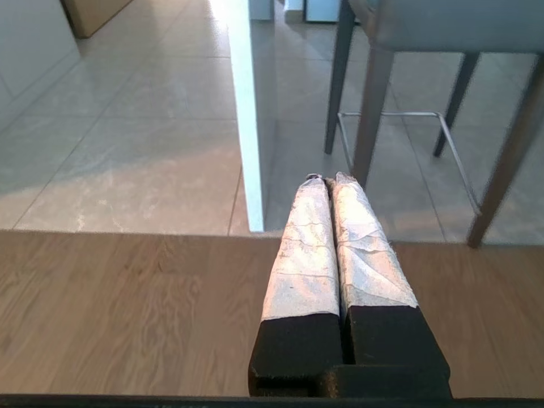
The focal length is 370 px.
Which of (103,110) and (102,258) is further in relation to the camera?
(103,110)

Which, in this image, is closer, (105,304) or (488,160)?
(105,304)

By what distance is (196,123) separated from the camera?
55.96 inches

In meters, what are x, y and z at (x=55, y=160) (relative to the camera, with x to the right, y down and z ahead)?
(-0.723, -0.147, 1.268)

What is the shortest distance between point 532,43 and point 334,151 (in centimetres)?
72.9

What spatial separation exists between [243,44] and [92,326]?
0.68 meters

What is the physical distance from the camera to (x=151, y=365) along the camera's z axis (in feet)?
2.50

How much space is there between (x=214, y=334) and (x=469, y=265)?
0.66 m

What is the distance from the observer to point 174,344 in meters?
0.79

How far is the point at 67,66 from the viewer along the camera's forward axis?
175.1cm

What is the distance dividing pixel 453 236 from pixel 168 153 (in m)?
0.94

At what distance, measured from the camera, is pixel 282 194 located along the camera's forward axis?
3.658ft

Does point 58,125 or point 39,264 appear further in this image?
point 58,125

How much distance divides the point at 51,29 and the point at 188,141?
912 mm

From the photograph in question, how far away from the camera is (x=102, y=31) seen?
214.1 centimetres

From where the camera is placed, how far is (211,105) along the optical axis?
4.959 feet

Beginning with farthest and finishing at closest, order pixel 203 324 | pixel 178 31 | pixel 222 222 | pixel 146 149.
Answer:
pixel 178 31 > pixel 146 149 > pixel 222 222 > pixel 203 324

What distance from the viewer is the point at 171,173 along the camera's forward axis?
1.20m

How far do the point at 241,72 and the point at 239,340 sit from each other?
0.55 metres

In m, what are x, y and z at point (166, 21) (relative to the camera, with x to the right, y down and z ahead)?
(-0.626, -1.093, 2.242)

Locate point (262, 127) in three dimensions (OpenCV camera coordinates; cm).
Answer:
(-2.1, -17.8, 86.6)

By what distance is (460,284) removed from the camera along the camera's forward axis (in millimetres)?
872

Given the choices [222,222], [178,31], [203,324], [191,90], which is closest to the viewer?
[203,324]
